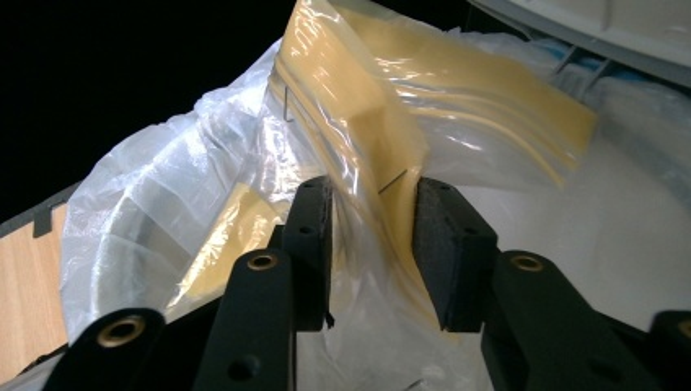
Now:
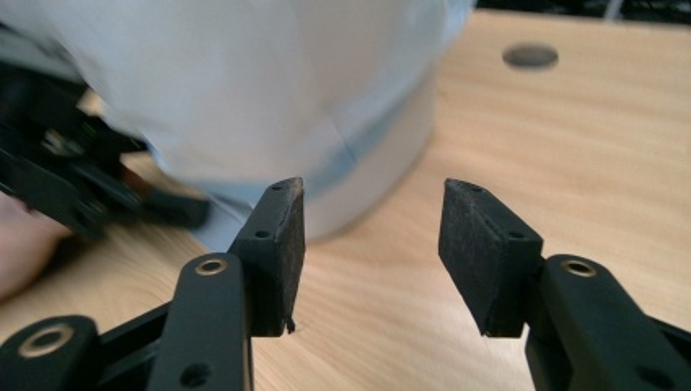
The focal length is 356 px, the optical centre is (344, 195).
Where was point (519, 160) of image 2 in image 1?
out of view
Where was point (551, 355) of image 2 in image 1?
on the gripper
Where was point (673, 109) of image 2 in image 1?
out of view
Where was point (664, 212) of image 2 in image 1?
out of view
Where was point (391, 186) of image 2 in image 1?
out of view
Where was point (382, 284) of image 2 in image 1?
out of view
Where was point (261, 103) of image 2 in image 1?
out of view
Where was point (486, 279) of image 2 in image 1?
on the gripper
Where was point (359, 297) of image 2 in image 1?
out of view
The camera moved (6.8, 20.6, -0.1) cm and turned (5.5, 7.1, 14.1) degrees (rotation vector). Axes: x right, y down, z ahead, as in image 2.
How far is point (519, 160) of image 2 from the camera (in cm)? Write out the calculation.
In image 1: out of view, so can't triangulate
Estimated depth ≈ 25.7 cm
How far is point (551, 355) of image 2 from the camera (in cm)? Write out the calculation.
In image 1: it moves with the camera, so can't triangulate
Estimated depth ≈ 6.7 cm
